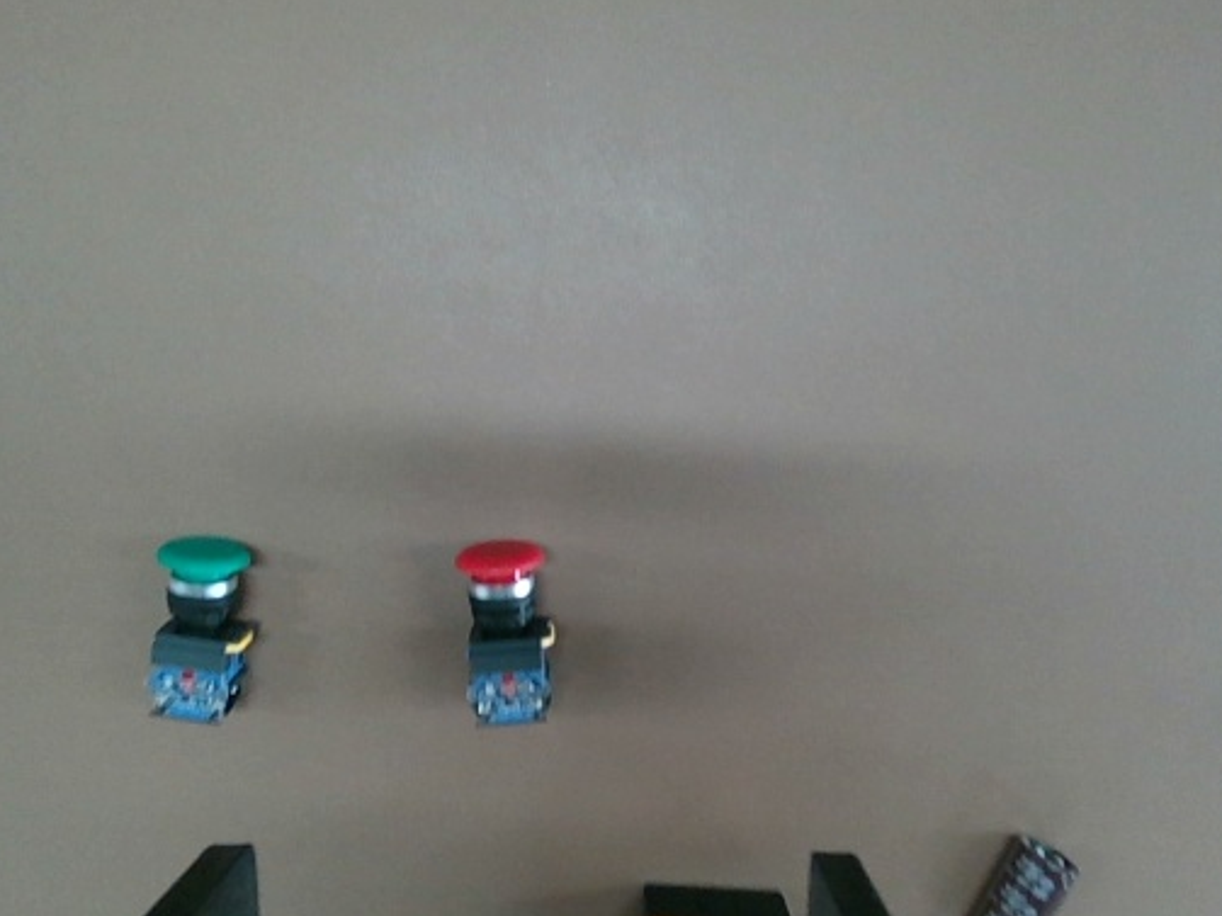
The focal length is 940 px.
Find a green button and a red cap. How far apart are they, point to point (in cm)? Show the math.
Green button: pixel (195, 560), depth: about 40.0 cm
Red cap: pixel (496, 564), depth: about 40.1 cm
Gap across the image: about 12.9 cm
Depth gap = 40.1 - 40.0 = 0.1 cm
Straight-line distance = sqrt(gap across the image^2 + depth gap^2) = sqrt(12.9^2 + 0.1^2) = 12.9 cm
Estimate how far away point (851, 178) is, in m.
0.394
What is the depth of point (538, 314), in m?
0.406
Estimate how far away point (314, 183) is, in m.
0.393
